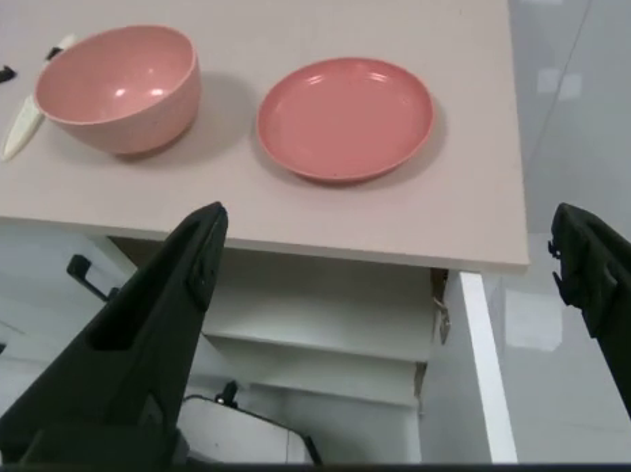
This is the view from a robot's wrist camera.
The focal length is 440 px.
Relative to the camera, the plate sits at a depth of 44.0 centimetres.
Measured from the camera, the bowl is 45.5 centimetres away.
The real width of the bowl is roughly 14.6 centimetres.
